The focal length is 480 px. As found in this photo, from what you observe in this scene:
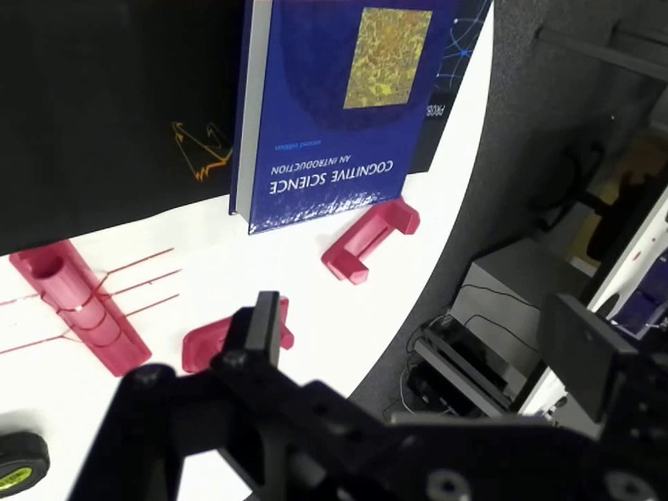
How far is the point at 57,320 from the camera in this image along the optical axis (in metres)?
0.415

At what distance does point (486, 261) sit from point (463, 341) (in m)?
0.571

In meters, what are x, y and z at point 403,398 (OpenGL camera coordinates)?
(0.473, -1.016, -3.297)

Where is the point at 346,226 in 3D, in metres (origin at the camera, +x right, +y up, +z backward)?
(0.015, 0.031, -0.609)

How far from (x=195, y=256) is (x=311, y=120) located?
0.653 feet

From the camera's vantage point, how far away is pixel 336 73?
350 mm

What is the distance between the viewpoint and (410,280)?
0.805 m

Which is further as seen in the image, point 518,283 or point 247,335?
point 518,283

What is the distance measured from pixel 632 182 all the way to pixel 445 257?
1.211 meters

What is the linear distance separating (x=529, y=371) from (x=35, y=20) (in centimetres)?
268.2

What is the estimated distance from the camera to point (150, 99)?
13.98 inches

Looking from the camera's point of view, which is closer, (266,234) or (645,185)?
(266,234)

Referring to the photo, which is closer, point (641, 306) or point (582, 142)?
point (641, 306)

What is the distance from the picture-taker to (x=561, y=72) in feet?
7.242

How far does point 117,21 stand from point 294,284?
0.368 metres

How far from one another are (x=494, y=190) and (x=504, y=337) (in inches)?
31.90

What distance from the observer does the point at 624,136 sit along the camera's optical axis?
3131 mm

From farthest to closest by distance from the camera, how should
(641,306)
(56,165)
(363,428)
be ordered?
(641,306) → (56,165) → (363,428)

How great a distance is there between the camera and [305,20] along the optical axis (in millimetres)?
310

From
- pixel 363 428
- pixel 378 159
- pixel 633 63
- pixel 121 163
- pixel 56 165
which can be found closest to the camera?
pixel 363 428

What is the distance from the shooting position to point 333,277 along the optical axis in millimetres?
656

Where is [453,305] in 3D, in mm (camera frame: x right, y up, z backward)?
(716, -333, -2901)

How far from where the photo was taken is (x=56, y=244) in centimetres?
37.1
